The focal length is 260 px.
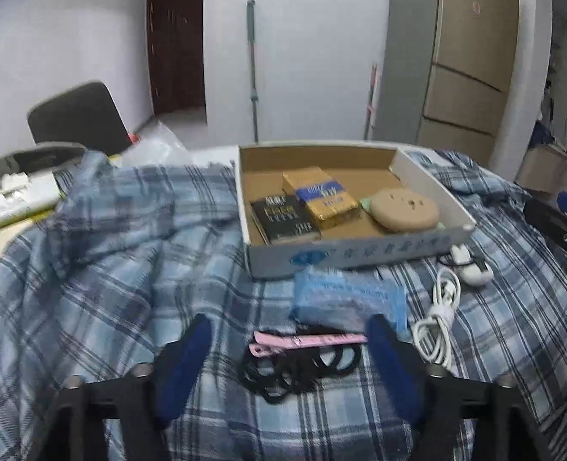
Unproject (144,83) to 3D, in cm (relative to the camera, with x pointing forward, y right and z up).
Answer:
(293.7, -200.5, 215.9)

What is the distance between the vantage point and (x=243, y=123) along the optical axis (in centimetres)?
133.0

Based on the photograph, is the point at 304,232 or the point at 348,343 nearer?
the point at 348,343

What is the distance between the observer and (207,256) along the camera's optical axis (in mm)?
227

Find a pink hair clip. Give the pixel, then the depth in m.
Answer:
(311, 339), 0.156 m

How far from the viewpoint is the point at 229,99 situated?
1.24 meters

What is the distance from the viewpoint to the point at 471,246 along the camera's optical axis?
261 mm

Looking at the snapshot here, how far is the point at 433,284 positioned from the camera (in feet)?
0.70

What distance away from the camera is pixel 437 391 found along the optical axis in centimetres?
5.6

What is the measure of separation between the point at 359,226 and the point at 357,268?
0.203 feet

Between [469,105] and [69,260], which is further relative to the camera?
[469,105]

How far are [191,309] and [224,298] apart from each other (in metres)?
0.03

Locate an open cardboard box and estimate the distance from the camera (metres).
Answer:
[357, 253], 0.211 metres

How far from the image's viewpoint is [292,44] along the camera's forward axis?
1090mm

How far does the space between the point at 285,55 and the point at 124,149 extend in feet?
2.95

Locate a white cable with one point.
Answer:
(437,323)

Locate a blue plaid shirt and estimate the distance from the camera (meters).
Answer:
[90,268], 0.191 meters

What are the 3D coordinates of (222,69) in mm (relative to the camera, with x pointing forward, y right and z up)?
(1126, -314, 829)

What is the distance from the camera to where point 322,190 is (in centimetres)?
28.8

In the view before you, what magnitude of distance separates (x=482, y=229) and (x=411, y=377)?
326 mm

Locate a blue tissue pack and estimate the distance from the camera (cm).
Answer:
(346, 299), 16.9 cm

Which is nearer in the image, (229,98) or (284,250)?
(284,250)
